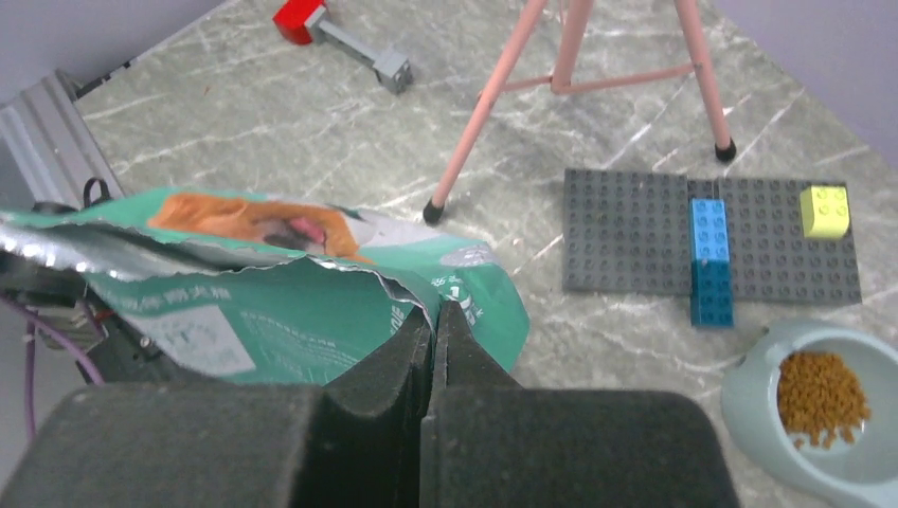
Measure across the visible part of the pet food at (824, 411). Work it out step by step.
Physical size ~ 8.9 cm
Endpoints: (824, 351), (824, 448)
Size in pixels = 448 - 351 = 97 px
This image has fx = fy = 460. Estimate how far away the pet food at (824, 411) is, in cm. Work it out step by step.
Distance from the camera = focal length * physical size / size in pixels = 460 * 8.9 / 97 = 42.2 cm
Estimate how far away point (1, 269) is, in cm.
36.6
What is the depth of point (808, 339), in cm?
40.7
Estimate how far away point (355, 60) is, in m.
0.56
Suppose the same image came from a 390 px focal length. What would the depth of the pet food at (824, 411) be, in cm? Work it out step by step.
Distance from the camera = focal length * physical size / size in pixels = 390 * 8.9 / 97 = 35.8 cm
